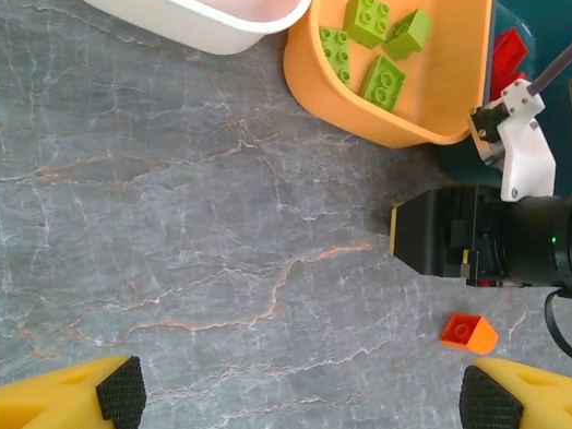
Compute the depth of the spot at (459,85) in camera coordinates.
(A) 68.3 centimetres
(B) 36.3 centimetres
B
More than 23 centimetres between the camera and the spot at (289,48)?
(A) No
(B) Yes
B
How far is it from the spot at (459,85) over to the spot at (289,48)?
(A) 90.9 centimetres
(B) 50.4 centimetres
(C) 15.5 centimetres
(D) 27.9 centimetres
C
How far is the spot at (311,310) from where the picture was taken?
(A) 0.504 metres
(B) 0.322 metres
B
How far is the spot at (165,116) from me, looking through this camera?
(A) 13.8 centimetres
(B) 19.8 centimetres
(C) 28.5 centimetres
C
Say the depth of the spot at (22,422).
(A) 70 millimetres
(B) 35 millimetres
A
